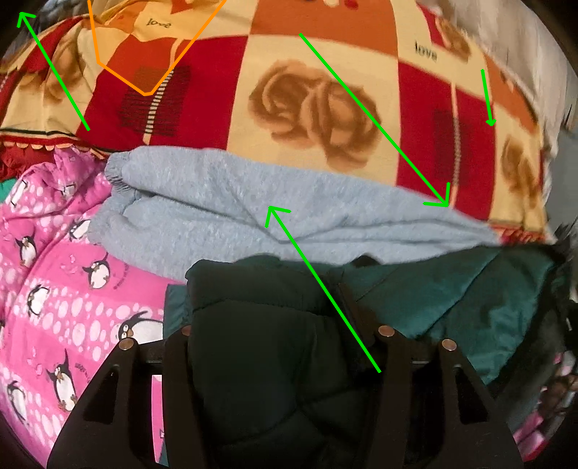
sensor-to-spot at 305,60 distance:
10 inches
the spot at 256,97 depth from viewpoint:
11 inches
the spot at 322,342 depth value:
3 inches
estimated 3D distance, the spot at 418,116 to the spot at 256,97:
10 inches
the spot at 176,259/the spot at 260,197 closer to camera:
The spot at 176,259
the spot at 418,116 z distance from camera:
11 inches
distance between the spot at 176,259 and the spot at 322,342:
7 inches
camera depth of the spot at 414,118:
11 inches
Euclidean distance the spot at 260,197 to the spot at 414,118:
11 inches
